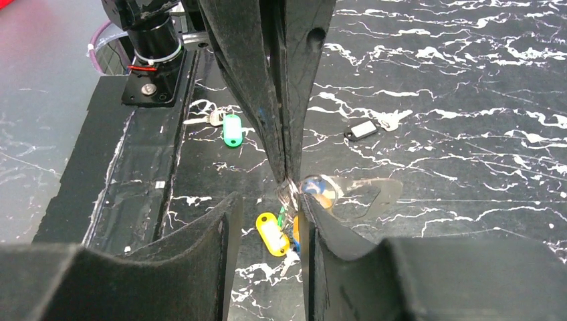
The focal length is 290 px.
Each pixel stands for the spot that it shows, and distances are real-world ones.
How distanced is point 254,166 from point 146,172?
0.125 meters

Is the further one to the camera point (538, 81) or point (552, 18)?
point (552, 18)

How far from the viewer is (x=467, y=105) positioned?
0.396 meters

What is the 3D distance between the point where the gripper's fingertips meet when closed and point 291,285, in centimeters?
15.8

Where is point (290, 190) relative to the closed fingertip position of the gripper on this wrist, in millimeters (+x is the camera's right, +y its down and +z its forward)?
(12, -2, 17)

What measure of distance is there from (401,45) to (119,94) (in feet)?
1.402

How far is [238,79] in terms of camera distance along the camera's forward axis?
0.402 feet

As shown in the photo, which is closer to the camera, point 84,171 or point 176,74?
point 84,171

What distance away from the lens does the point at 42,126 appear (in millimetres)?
362

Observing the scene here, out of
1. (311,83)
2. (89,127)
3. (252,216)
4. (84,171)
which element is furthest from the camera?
(89,127)

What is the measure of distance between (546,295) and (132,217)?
33.6 cm

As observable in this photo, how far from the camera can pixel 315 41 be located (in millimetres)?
117

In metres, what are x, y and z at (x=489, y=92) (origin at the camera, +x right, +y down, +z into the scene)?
(0.294, -0.101, 0.409)

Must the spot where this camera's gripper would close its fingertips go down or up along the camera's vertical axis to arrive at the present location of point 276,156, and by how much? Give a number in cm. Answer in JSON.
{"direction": "up", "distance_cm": 2.1}

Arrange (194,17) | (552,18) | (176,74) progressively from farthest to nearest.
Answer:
1. (552,18)
2. (176,74)
3. (194,17)

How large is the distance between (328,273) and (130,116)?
38.0 cm

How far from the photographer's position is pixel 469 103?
1.304 ft

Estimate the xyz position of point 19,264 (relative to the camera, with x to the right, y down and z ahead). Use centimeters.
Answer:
(-3.0, 1.1, 3.2)

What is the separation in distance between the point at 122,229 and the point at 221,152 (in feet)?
0.439

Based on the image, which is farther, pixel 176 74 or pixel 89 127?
pixel 176 74

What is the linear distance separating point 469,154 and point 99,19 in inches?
23.53

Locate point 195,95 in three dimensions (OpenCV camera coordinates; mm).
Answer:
(-120, -92, 394)

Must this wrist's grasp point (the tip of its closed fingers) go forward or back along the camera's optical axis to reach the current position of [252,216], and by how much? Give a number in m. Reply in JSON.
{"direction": "forward", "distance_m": 0.158}

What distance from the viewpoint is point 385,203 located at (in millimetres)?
318

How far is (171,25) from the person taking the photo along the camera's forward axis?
0.392 m

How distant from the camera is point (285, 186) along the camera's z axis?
0.166 m

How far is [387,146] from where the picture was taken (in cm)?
35.7
